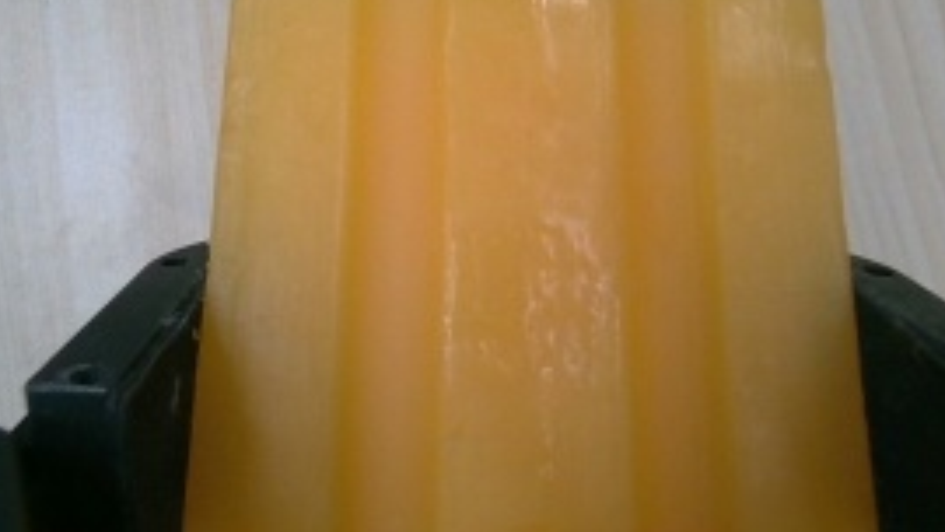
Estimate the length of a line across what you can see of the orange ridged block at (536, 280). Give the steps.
Actual size ≈ 6.5 cm
Edge pixels: (211, 280), (848, 280)
Apparent size = 848 − 211 = 637 px
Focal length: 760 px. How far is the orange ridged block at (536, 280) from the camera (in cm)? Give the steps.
Depth = focal length × actual size ÷ apparent size = 760 × 6.5 ÷ 637 = 7.8 cm
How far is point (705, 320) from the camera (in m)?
0.076
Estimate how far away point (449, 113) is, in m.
0.078
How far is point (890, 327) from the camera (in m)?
0.074
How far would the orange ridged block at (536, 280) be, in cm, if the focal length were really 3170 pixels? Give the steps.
Depth = focal length × actual size ÷ apparent size = 3170 × 6.5 ÷ 637 = 32.3 cm
